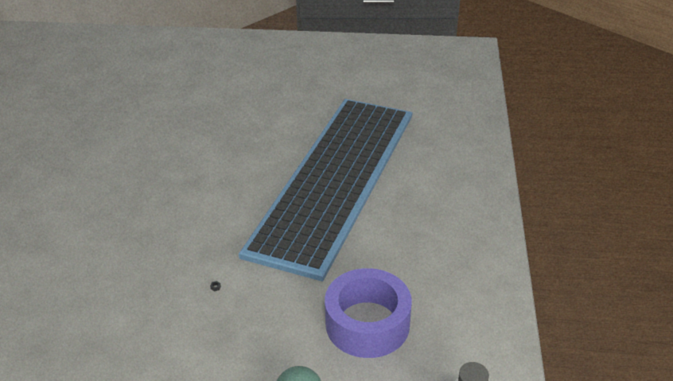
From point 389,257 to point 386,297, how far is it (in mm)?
99

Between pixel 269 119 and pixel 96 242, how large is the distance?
0.396 meters

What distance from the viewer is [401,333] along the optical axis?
94.8 cm

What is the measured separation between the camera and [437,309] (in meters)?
1.012

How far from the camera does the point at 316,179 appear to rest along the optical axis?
3.943 ft

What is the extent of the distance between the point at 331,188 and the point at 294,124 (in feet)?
0.704

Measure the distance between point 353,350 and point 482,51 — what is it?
0.820m

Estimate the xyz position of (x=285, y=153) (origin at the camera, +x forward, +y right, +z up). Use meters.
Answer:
(1.283, -0.086, 0.062)

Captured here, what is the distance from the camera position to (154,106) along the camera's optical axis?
1402 millimetres

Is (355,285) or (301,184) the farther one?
(301,184)

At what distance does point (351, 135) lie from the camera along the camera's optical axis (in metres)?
1.293

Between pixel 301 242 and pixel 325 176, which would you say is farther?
pixel 325 176

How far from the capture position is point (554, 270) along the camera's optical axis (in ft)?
7.800

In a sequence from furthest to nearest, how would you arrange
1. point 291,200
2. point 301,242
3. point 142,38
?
point 142,38, point 291,200, point 301,242

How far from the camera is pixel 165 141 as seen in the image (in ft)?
4.311

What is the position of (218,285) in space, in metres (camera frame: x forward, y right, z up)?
(1.041, -0.163, -0.130)

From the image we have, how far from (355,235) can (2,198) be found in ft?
1.861

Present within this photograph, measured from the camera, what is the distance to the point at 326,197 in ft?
3.828

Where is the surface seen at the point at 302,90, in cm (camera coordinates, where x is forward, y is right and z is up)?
(143.9, -6.4, 19.1)

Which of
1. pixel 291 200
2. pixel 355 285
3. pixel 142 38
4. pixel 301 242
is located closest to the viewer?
pixel 355 285

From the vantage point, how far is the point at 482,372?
768 mm

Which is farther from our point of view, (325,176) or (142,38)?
(142,38)

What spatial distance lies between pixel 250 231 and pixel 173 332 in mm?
212
